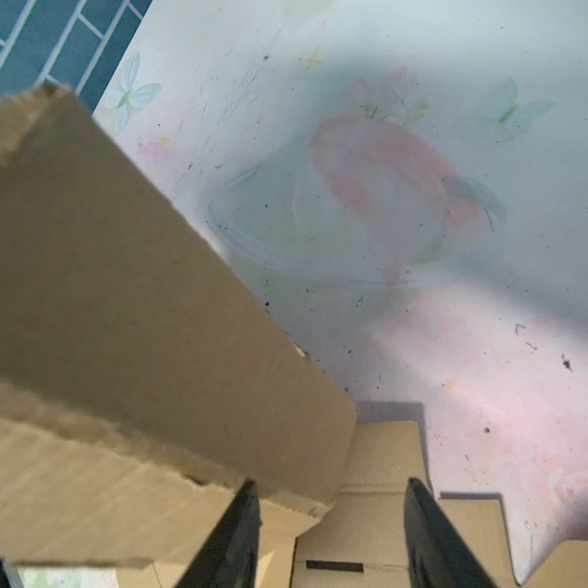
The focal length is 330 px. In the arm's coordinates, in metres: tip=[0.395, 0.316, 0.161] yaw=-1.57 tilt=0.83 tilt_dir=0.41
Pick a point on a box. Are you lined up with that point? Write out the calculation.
Box: at (355, 544)
Going straight down, the gripper lands at: (407, 445)
Offset right in the image ~ -0.039 m
Offset up in the image ~ -0.059 m
Image right, in the arm's axes = (cos(yaw), sin(yaw)) = (cos(-1.57), sin(-1.57)) = (0.001, -1.000)
Image up, in the arm's axes = (-sin(yaw), cos(yaw)) = (1.000, 0.001)
Move = offset right * image right + offset up * image up = -0.039 * (0.001, -1.000) + (-0.059) * (1.000, 0.001) = (-0.059, 0.039) m
Goal = tip + move = (0.395, 0.316) + (-0.059, 0.039) = (0.336, 0.355) m
Length of the move = sqrt((-0.059)**2 + 0.039**2) = 0.071 m
Lined up (within 0.02 m)? 0.071 >= 0.02, so no
